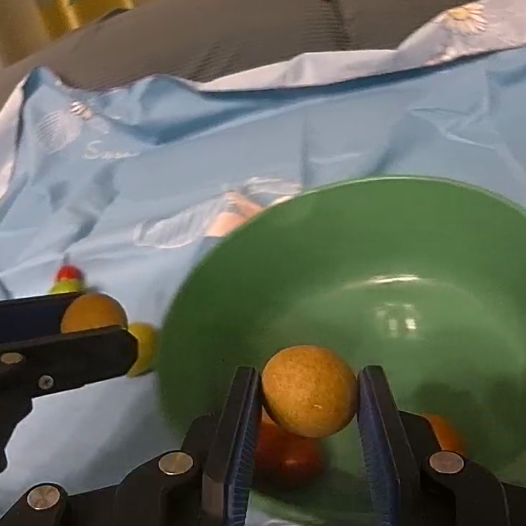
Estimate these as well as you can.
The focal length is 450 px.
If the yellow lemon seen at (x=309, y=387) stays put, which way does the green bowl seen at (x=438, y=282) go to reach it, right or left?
left
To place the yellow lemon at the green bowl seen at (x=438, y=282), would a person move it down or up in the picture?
up
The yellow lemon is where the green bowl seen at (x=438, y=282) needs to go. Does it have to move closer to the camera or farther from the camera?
closer
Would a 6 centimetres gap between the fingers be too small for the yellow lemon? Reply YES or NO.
NO
